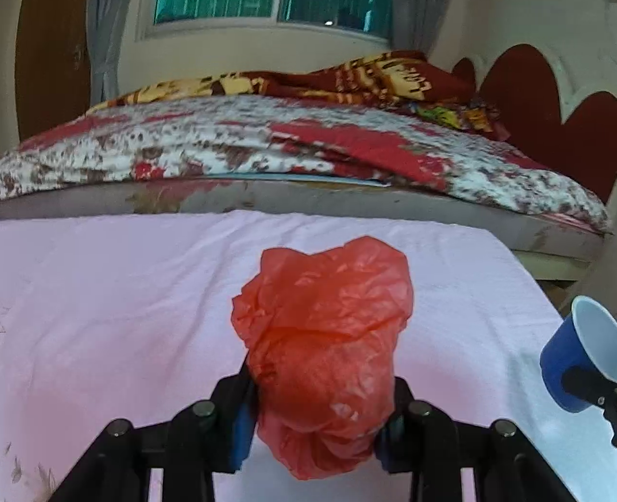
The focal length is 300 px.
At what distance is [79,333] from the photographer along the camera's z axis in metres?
0.211

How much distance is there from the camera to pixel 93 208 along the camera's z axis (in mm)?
419

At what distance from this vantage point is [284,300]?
94 millimetres

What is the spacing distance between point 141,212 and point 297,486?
0.466m

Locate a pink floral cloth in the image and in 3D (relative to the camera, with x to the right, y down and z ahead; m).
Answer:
(102, 294), at (-0.219, 0.041, 0.256)

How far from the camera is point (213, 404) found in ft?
0.247

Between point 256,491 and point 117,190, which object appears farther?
point 117,190

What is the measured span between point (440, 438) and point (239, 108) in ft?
2.651

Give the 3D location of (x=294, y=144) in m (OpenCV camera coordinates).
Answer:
(-0.022, -0.169, 0.448)

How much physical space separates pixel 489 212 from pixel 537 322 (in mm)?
298

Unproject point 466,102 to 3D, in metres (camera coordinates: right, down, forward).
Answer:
(0.724, -0.709, 1.107)

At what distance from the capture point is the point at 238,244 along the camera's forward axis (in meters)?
0.353

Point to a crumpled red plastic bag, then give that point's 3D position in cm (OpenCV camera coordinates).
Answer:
[327, 347], at (0.5, 2.7, 8.0)

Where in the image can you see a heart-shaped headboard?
[554,116]

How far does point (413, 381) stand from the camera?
0.220 m

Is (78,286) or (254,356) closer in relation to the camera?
(254,356)

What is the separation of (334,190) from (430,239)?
169 mm

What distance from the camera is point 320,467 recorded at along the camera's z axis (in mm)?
78

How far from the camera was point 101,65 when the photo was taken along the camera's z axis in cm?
119.9
